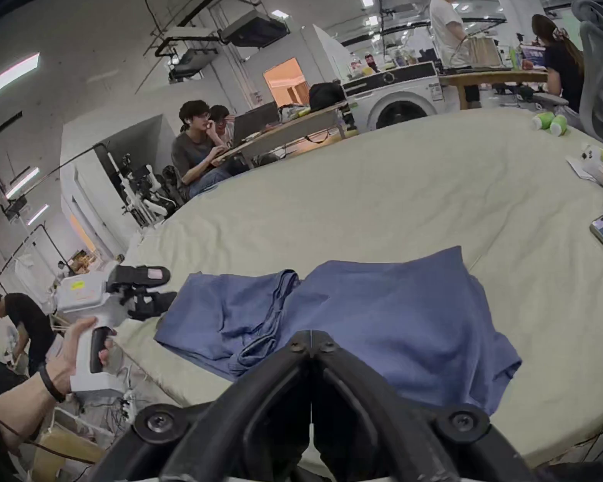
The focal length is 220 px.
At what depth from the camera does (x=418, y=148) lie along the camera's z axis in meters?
0.512

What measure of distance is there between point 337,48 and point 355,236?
25.878 ft

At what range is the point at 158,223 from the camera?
2927mm

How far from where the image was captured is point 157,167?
480.8 centimetres

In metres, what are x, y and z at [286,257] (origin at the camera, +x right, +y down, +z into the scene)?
(-0.024, 0.027, 0.351)

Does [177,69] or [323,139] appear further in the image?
[177,69]

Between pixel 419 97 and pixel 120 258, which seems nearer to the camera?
pixel 419 97

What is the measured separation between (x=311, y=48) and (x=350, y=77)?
5240 mm

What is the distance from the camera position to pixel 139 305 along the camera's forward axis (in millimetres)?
299

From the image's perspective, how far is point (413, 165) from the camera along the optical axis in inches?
17.13

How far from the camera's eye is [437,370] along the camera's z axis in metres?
0.126

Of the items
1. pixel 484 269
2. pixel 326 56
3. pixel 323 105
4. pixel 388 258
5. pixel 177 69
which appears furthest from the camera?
pixel 326 56

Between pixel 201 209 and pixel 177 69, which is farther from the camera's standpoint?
pixel 177 69

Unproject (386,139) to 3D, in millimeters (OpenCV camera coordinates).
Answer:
(309, -368, 701)

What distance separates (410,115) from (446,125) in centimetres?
60.3

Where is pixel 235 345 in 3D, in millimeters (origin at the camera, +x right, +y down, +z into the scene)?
(-78, 123, 233)

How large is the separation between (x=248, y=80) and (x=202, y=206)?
6.309 m

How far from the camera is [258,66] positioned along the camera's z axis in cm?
498.5

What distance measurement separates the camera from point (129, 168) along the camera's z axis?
2.513m

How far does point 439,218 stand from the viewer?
27.0 cm

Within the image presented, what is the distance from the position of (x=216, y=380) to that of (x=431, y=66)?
157.0 cm

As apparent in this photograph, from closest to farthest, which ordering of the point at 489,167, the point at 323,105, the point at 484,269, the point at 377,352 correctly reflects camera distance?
the point at 377,352, the point at 484,269, the point at 489,167, the point at 323,105

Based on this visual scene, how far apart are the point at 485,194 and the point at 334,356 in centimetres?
34.5
